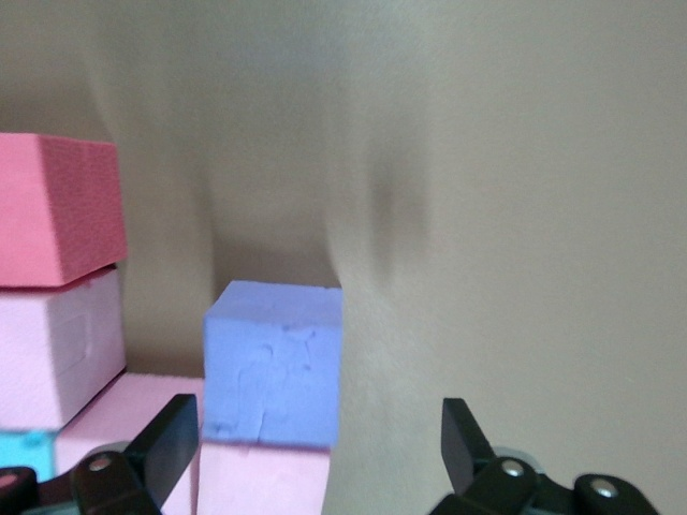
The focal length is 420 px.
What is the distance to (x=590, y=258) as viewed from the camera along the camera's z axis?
232mm

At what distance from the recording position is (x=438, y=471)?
0.848 ft

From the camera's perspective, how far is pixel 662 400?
9.96 inches

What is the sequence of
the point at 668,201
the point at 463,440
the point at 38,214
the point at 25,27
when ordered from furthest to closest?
1. the point at 668,201
2. the point at 25,27
3. the point at 38,214
4. the point at 463,440

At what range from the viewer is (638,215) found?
0.23m

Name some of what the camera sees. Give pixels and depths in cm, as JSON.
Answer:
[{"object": "pink block", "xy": [263, 480], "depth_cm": 18.6}, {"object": "purple-blue block", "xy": [274, 363], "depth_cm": 17.5}]

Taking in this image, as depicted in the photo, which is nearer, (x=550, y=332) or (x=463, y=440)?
(x=463, y=440)

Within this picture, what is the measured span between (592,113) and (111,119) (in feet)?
0.81

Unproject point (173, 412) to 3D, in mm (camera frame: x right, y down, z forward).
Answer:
(-56, 49, 134)

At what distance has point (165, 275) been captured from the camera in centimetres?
22.7

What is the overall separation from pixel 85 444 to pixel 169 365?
2.42 inches

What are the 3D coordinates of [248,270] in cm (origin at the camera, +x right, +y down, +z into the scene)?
(-5.4, 0.5, 22.8)

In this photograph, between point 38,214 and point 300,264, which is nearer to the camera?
point 38,214

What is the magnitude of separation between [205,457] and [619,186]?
0.25m

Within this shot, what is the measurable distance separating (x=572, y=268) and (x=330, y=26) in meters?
0.18

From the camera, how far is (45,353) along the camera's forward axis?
0.563 ft

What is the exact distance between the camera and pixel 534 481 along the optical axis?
0.10m

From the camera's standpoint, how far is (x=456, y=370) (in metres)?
0.24
